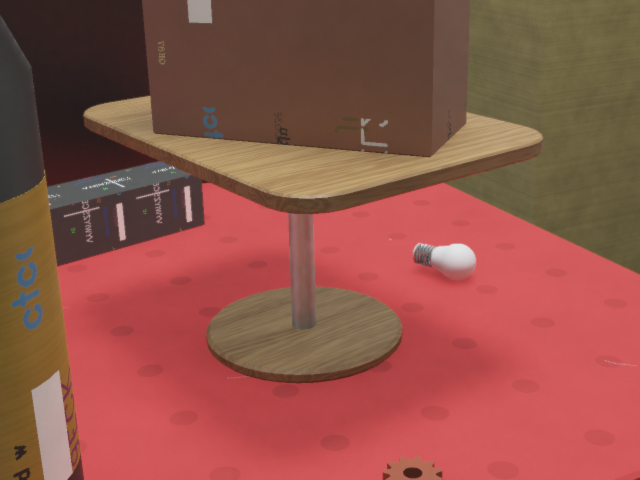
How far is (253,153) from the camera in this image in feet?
1.464

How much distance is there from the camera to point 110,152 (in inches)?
30.66

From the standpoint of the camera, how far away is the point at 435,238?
0.687 meters

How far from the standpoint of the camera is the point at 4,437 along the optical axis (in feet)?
1.066

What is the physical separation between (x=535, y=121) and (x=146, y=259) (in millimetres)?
1684

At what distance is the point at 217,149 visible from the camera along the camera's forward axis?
17.88 inches

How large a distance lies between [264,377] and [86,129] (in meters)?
0.345

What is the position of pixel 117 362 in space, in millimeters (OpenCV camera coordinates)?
(-109, 66, 523)

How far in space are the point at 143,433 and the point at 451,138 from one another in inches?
7.93

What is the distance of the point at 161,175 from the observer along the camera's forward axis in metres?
0.702

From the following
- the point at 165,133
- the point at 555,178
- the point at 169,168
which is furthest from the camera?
the point at 555,178

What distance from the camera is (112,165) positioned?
785 millimetres

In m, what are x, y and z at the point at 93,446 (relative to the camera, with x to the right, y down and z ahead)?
(-0.104, 0.095, 0.447)

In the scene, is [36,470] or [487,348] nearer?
[36,470]

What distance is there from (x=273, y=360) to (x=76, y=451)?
15.8 centimetres

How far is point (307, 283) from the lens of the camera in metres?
0.528

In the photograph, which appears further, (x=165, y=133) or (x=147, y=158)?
(x=147, y=158)
